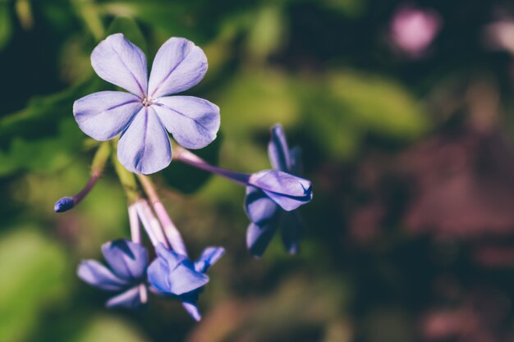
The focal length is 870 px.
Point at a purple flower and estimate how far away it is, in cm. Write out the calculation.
Location: (149, 102)
Edges: (93, 68), (216, 132)
Size in pixels = √((216 − 93)² + (132 − 68)²) = 139 px
Actual size ≈ 2.4 cm
Depth = focal length × actual size ÷ size in pixels = 870 × 2.4 ÷ 139 = 15.0 cm
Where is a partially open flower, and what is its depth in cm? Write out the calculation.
Location: (119, 273)
Edges: (102, 246), (145, 302)
Size in pixels = √((145 − 102)² + (302 − 246)²) = 71 px
Actual size ≈ 1.3 cm
Depth = focal length × actual size ÷ size in pixels = 870 × 1.3 ÷ 71 = 15.9 cm
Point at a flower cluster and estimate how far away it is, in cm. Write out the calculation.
Location: (155, 154)
Edges: (121, 34), (199, 316)
Size in pixels = √((199 − 121)² + (316 − 34)²) = 293 px
Actual size ≈ 5.1 cm
Depth = focal length × actual size ÷ size in pixels = 870 × 5.1 ÷ 293 = 15.1 cm
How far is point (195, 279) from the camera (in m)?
0.15
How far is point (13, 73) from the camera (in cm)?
21.5
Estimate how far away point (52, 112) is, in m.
0.17
